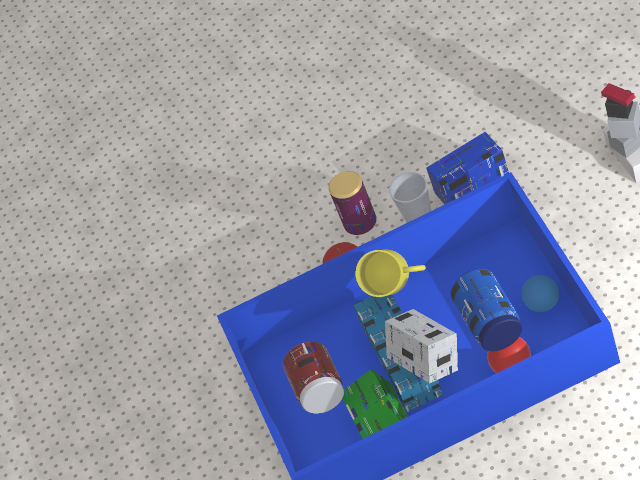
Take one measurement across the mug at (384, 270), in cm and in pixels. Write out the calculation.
True span ≈ 9.5 cm
Edge pixels: (362, 289), (401, 256)
Span in pixels = √((401 − 362)² + (289 − 256)²) = 51 px
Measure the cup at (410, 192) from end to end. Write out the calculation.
True span ≈ 8.7 cm
Edge pixels: (401, 174), (421, 214)
Span in pixels = √((421 − 401)² + (214 − 174)²) = 45 px
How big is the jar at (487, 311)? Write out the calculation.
True span ≈ 14.5 cm
Edge pixels: (465, 274), (508, 346)
Span in pixels = √((508 − 465)² + (346 − 274)²) = 84 px
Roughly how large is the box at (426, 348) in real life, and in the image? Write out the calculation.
True span ≈ 14.3 cm
Edge pixels: (385, 325), (457, 366)
Span in pixels = √((457 − 385)² + (366 − 325)²) = 83 px
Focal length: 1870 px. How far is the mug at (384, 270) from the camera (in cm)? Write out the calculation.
Distance = focal length × true span / span in pixels = 1870 × 9.5 / 51 = 348.3 cm
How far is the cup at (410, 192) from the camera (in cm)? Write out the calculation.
Distance = focal length × true span / span in pixels = 1870 × 8.7 / 45 = 361.5 cm
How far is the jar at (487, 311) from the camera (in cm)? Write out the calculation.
Distance = focal length × true span / span in pixels = 1870 × 14.5 / 84 = 322.8 cm
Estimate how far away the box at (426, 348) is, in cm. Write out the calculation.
Distance = focal length × true span / span in pixels = 1870 × 14.3 / 83 = 322.2 cm
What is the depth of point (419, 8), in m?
3.933
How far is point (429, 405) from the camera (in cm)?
330.6
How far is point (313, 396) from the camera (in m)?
3.248
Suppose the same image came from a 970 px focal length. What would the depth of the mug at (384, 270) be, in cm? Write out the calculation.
Distance = focal length × true span / span in pixels = 970 × 9.5 / 51 = 180.7 cm
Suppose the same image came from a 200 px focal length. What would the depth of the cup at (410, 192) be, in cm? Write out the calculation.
Distance = focal length × true span / span in pixels = 200 × 8.7 / 45 = 38.7 cm
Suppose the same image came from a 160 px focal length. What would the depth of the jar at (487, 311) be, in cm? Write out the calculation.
Distance = focal length × true span / span in pixels = 160 × 14.5 / 84 = 27.6 cm
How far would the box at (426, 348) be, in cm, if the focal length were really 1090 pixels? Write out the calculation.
Distance = focal length × true span / span in pixels = 1090 × 14.3 / 83 = 187.8 cm
